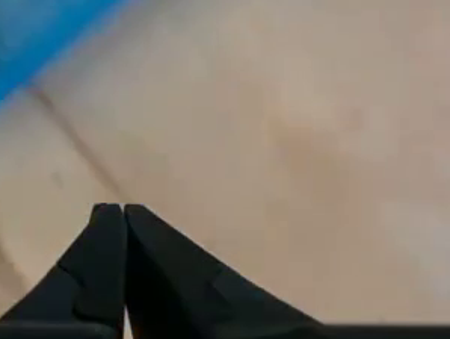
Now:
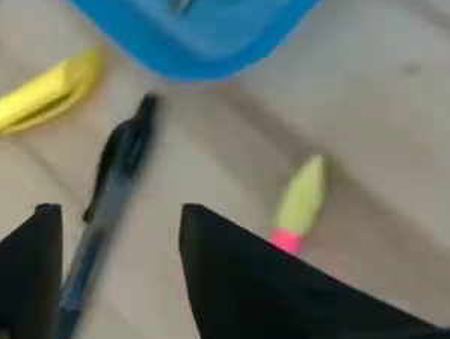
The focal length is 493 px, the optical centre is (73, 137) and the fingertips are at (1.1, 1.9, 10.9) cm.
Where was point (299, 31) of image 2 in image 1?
out of view
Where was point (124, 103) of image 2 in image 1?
out of view
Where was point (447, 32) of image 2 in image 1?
[84, 159]
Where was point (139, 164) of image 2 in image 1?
out of view
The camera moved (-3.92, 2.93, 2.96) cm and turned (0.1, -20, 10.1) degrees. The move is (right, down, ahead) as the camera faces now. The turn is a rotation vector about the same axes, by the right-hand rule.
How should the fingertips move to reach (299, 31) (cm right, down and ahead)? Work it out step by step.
Same point in image 1: out of view, so can't triangulate
Estimated depth ≈ 15.2 cm
Right of the camera = (x - centre x) · depth / focal length = (299 - 73) · 15.2 / 493 = 7.0 cm
Down from the camera = (y - centre y) · depth / focal length = (31 - 137) · 15.2 / 493 = -3.3 cm
Offset = (right, down, depth) - fingertips = (7.0, -3.3, 15.2) - (1.1, 1.9, 10.9) = (5.9, -5.2, 4.3) cm
Would the fingertips close on that exact spot? no
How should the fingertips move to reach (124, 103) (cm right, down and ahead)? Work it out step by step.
Same point in image 1: out of view, so can't triangulate
Estimated depth ≈ 18.6 cm
Right of the camera = (x - centre x) · depth / focal length = (124 - 73) · 18.6 / 493 = 1.9 cm
Down from the camera = (y - centre y) · depth / focal length = (103 - 137) · 18.6 / 493 = -1.3 cm
Offset = (right, down, depth) - fingertips = (1.9, -1.3, 18.6) - (1.1, 1.9, 10.9) = (0.8, -3.2, 7.7) cm
Would the fingertips close on that exact spot? no
